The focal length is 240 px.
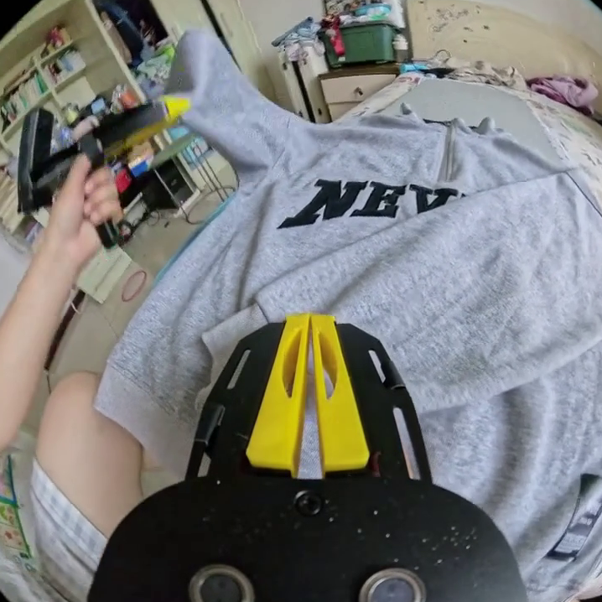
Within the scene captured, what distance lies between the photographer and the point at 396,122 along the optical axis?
407mm

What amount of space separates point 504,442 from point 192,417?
28.4 cm

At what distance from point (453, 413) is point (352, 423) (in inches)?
5.38

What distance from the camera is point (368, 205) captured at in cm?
31.5

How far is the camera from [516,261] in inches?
7.55

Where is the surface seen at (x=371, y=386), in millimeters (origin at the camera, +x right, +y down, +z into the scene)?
(24, 29, 76)

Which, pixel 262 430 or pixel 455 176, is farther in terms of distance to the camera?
pixel 455 176

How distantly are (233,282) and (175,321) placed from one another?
0.317 feet

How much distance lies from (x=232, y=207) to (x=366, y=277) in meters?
0.31

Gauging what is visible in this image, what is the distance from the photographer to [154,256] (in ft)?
5.46

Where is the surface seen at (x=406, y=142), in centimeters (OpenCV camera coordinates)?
(19.9, -31.4, 38.2)

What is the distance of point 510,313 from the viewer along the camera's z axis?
16.6 cm

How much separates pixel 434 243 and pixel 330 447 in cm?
24.0

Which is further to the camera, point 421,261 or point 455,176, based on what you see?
point 455,176

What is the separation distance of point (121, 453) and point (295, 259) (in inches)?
14.42

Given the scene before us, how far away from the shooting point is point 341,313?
211mm

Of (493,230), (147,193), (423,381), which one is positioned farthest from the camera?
(147,193)

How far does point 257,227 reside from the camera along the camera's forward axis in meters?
0.35

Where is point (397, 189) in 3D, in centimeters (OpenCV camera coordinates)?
(14.0, -16.9, 31.9)

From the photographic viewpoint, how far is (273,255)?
0.30 metres

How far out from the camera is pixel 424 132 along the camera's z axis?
0.38m

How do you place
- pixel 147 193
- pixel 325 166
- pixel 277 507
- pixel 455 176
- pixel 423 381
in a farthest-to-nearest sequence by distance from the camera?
pixel 147 193
pixel 325 166
pixel 455 176
pixel 423 381
pixel 277 507

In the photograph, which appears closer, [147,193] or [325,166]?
[325,166]
